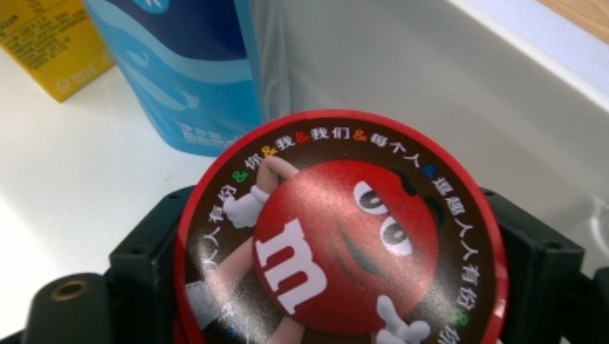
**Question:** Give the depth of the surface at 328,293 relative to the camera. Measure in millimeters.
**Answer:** Roughly 68 mm.

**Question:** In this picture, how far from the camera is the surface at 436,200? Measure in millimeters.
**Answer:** Roughly 75 mm.

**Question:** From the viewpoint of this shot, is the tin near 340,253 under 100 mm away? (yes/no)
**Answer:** Yes.

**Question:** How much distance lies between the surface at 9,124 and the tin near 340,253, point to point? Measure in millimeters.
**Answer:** Roughly 189 mm.

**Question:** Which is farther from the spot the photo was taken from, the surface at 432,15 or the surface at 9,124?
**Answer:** The surface at 9,124.

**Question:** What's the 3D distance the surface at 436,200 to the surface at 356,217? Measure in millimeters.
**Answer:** Roughly 17 mm.

